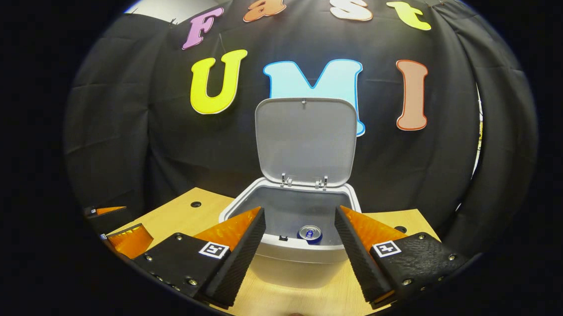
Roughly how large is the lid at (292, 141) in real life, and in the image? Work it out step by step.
Physical span ≈ 19.2 cm
Edge pixels: (256, 140), (355, 143)
Apparent span = √((355 − 256)² + (143 − 140)²) = 99 px
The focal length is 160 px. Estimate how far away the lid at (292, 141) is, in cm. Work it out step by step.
Distance from the camera = focal length × physical span / apparent span = 160 × 19.2 / 99 = 31.0 cm
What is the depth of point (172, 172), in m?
0.66
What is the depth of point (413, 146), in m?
0.48
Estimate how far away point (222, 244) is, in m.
0.07
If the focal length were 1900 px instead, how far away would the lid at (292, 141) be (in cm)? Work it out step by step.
Distance from the camera = focal length × physical span / apparent span = 1900 × 19.2 / 99 = 368.5 cm
